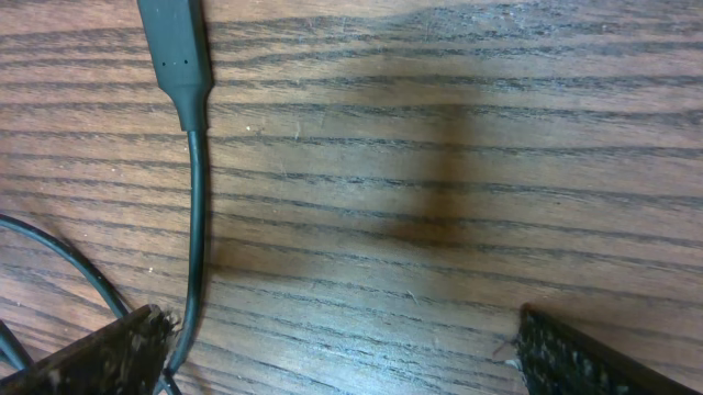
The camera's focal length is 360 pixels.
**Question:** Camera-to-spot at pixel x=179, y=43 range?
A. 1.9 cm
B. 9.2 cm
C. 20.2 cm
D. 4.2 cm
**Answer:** B. 9.2 cm

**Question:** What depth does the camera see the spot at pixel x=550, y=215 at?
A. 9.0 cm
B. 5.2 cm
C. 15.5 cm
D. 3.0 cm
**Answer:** A. 9.0 cm

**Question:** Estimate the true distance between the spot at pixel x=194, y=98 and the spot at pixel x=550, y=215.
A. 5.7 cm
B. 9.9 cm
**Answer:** B. 9.9 cm

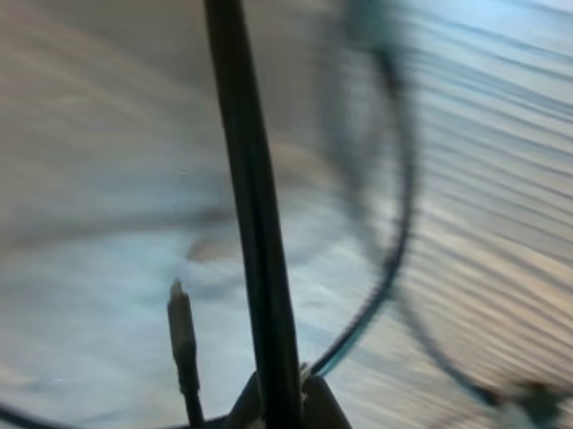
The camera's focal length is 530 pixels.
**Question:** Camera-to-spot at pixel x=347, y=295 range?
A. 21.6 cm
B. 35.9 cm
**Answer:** A. 21.6 cm

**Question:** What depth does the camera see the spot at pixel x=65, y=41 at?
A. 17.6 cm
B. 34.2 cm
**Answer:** A. 17.6 cm

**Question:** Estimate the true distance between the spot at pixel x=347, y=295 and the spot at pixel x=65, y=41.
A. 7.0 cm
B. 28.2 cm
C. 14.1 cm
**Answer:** C. 14.1 cm

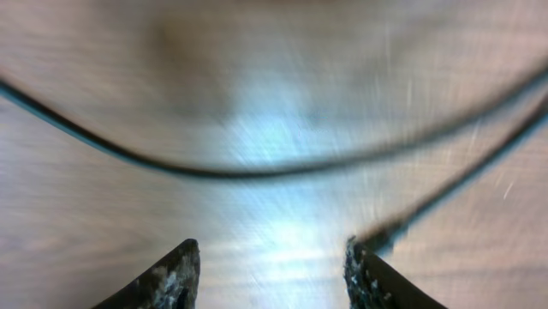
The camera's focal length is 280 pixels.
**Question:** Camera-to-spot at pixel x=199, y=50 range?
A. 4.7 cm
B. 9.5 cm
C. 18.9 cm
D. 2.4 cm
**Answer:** B. 9.5 cm

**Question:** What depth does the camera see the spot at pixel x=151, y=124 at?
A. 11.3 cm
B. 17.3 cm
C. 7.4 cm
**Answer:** A. 11.3 cm

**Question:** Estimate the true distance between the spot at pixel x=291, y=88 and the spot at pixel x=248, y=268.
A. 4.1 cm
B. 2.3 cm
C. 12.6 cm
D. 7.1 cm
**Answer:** C. 12.6 cm

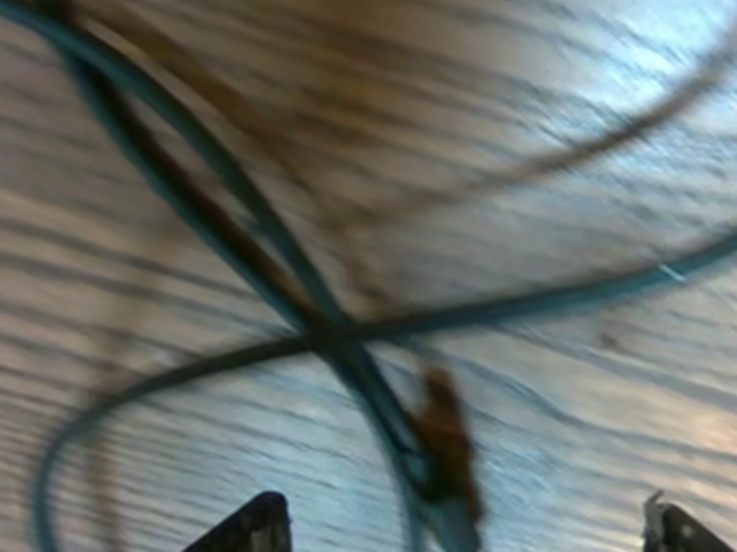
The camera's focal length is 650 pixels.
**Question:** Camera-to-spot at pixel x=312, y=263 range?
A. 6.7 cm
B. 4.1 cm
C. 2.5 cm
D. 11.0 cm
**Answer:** D. 11.0 cm

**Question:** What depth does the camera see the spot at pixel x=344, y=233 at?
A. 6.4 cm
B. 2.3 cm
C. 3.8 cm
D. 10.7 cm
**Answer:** D. 10.7 cm

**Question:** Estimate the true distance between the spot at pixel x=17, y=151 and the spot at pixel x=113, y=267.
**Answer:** 2.2 cm.

